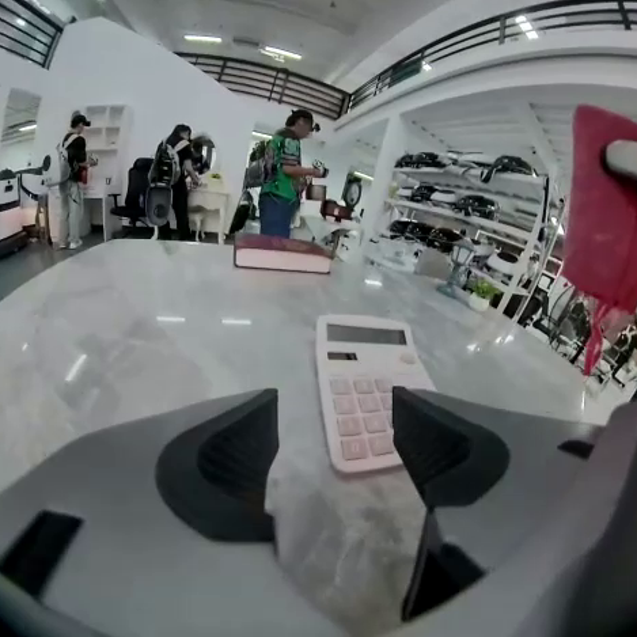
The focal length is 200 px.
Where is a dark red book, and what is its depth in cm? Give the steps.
Position in the image: (284, 254)
Edge pixels: (233, 249), (331, 257)
Size in pixels = √((331 - 233)² + (257 - 249)²) = 98 px
True size ≈ 21.4 cm
Distance from the camera = focal length · true size / size in pixels = 200 · 21.4 / 98 = 43.7 cm
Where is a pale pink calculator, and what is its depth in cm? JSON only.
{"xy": [368, 387], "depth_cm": 17.0}
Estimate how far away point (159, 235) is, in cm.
223.3
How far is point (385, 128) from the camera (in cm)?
277.9
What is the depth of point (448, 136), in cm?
265.6
